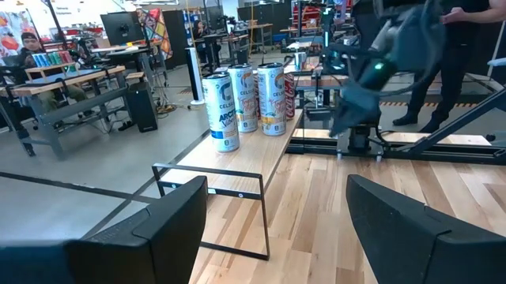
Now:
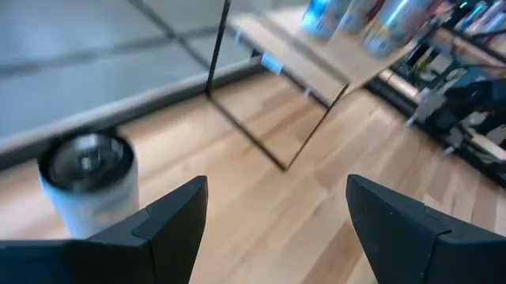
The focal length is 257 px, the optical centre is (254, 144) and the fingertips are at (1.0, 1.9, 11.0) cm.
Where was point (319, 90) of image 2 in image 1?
[246, 191]
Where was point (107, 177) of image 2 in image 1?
out of view
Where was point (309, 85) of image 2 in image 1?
[238, 192]
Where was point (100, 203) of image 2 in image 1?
out of view
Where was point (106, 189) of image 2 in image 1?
out of view
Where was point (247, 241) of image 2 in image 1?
out of view
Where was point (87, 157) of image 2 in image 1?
out of view
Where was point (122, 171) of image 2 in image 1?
out of view
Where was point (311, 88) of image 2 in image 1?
[241, 193]
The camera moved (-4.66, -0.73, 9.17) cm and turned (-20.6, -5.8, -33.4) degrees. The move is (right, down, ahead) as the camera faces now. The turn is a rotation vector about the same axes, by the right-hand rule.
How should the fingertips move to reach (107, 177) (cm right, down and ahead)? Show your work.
Match in image 1: out of view, so can't triangulate
Depth by eye ≈ 16.1 cm
Right of the camera = (x - centre x) * depth / focal length = (107 - 254) * 16.1 / 257 = -9.2 cm
Down from the camera = (y - centre y) * depth / focal length = (177 - 144) * 16.1 / 257 = 2.1 cm
From the fingertips = (right, down, depth) - fingertips = (-9.2, 2.1, 16.1) - (1.0, 1.9, 11.0) = (-10.2, 0.2, 5.1) cm
Between the fingers? no
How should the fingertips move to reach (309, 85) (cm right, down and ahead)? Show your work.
Match in image 1: (238, 192)
Lens distortion: small
Without the rotation = (238, 192) rotated by (20.6, 5.8, 33.4) degrees = (266, 94)
Shift in x = 266 - 309 = -43 px
Pixels from centre = 266 - 254 = 12 px
Depth = (focal length * move right - pixels from centre * move ahead) / shift = (257 * (-4.66) - 12 * 9.17) / (-43) = (-1197.62 - 110.04) / (-43) = -1307.66 / (-43) = 30.4 cm
Right of the camera = (x - centre x) * depth / focal length = (309 - 254) * 30.4 / 257 = 6.5 cm
Down from the camera = (y - centre y) * depth / focal length = (85 - 144) * 30.4 / 257 = -7.0 cm
From the fingertips = (right, down, depth) - fingertips = (6.5, -7.0, 30.4) - (1.0, 1.9, 11.0) = (5.5, -8.9, 19.4) cm
Between the fingers? no
